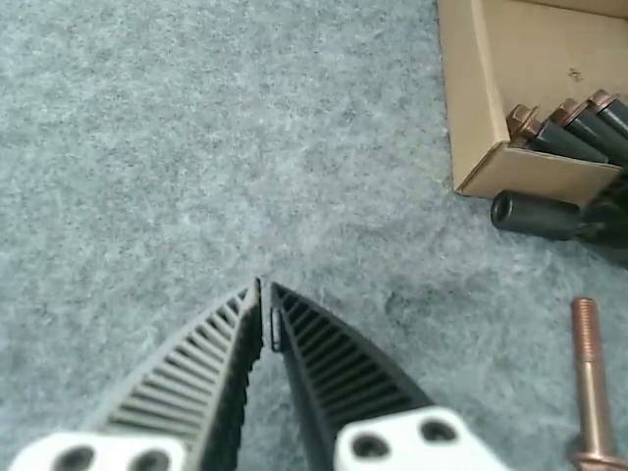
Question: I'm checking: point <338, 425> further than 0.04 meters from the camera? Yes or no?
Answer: Yes

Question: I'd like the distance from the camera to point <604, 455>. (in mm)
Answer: About 151 millimeters

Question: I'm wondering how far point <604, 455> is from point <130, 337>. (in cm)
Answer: About 17.1 centimeters

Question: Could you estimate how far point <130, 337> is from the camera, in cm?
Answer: About 16.0 centimeters

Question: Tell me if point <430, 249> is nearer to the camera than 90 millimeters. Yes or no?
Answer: No

